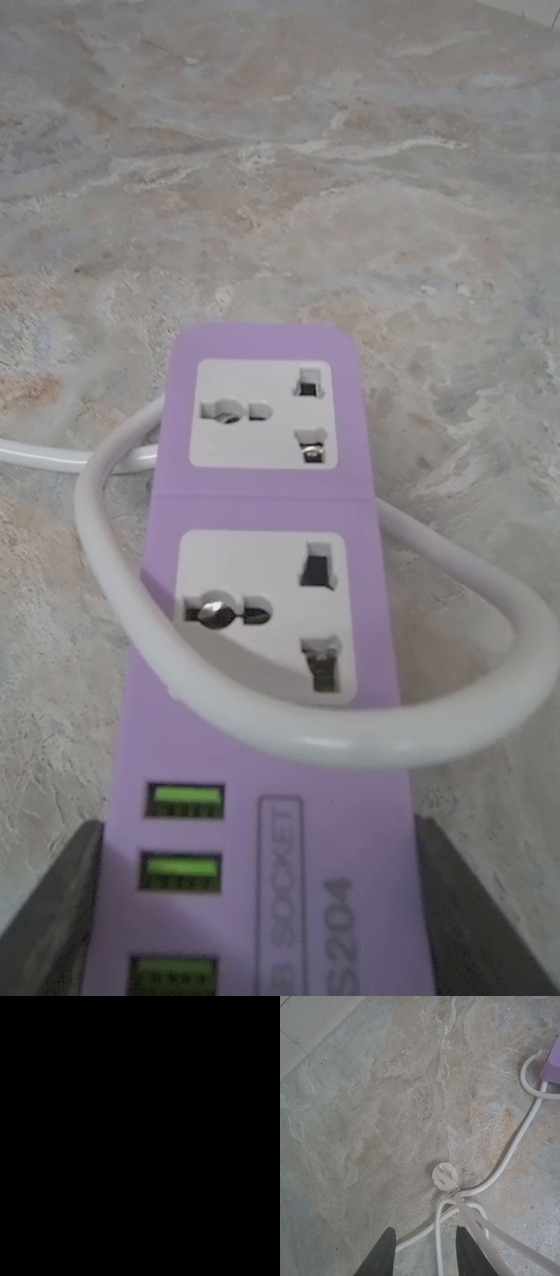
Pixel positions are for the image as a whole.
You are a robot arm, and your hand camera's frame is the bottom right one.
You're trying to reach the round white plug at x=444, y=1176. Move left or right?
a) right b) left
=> a) right
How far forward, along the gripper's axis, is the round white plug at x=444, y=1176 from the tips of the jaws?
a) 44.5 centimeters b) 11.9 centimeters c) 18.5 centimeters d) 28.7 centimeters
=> b) 11.9 centimeters
